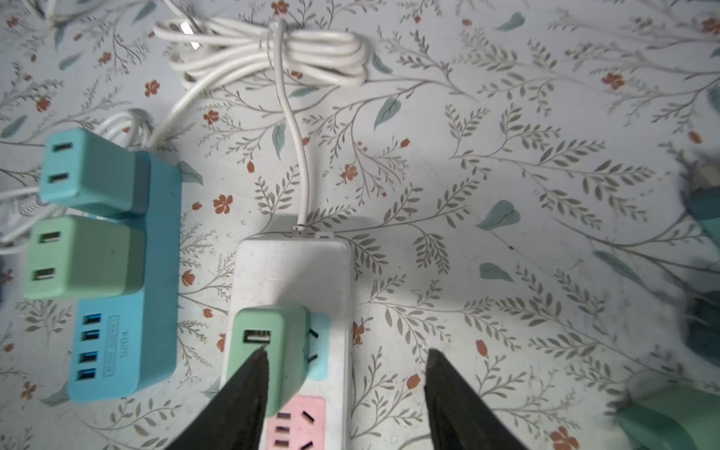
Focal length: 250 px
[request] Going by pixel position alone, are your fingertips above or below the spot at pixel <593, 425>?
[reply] Above.
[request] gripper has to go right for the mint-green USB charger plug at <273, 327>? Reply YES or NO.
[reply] NO.
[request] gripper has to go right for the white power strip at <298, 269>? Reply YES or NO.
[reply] NO.
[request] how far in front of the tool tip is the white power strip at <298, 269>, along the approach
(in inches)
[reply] 2.7 in.
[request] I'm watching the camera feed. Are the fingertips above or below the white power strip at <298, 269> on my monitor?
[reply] Below.
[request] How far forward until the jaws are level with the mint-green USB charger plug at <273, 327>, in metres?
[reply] 0.018 m.
